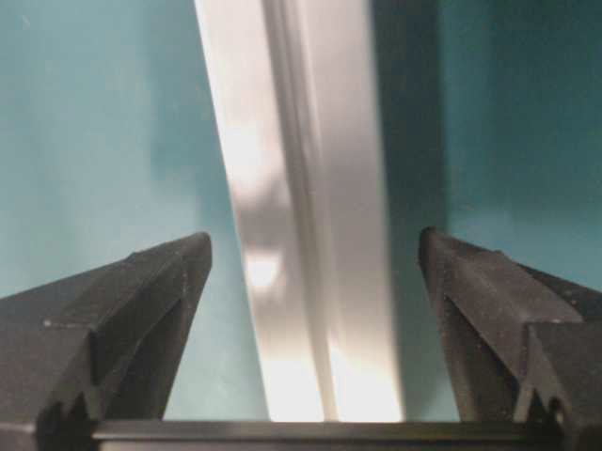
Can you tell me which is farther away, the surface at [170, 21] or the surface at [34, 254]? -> the surface at [34, 254]
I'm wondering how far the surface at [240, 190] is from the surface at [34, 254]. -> approximately 7.2 centimeters
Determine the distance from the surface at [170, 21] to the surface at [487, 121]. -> approximately 9.0 centimeters
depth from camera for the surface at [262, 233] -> approximately 16.9 centimeters
